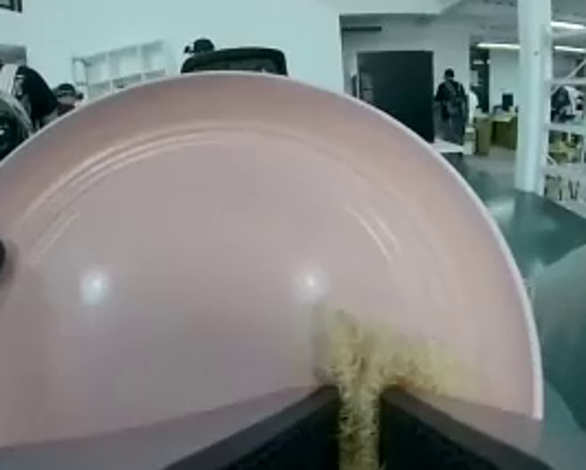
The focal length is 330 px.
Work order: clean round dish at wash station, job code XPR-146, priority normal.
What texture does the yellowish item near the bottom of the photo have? Rough and fibrous
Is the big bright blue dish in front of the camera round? It looks round, but it's pink, not blue.
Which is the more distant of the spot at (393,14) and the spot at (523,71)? The spot at (393,14) is more distant.
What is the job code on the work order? The job code is XPR-146.
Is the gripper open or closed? The gripper is mostly closed, with its jaws pinched around a yellowish item.
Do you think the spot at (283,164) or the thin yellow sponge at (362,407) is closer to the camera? the thin yellow sponge at (362,407)
